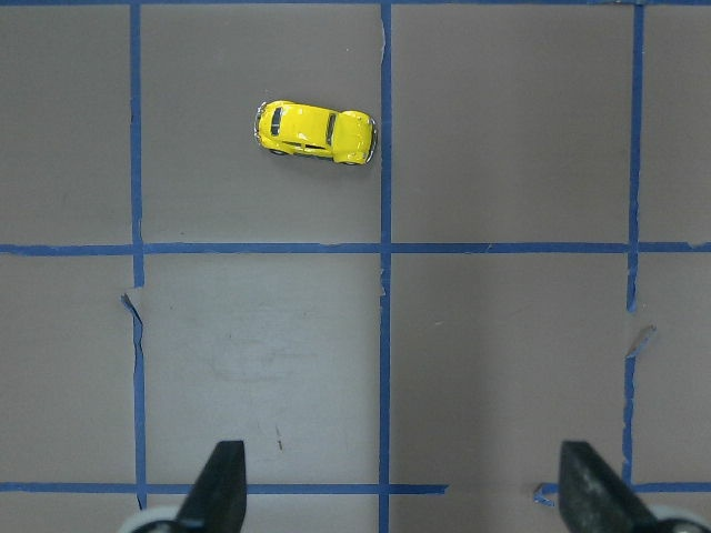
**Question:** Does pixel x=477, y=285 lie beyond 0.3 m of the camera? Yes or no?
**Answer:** yes

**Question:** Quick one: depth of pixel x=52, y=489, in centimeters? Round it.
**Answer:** 51 cm

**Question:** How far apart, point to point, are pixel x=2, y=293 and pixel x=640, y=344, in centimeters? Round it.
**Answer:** 63 cm

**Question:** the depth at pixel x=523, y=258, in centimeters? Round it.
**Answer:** 50 cm

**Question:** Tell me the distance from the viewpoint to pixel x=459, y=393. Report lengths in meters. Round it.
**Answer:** 0.51 m

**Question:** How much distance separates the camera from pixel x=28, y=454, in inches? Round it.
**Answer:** 20 in

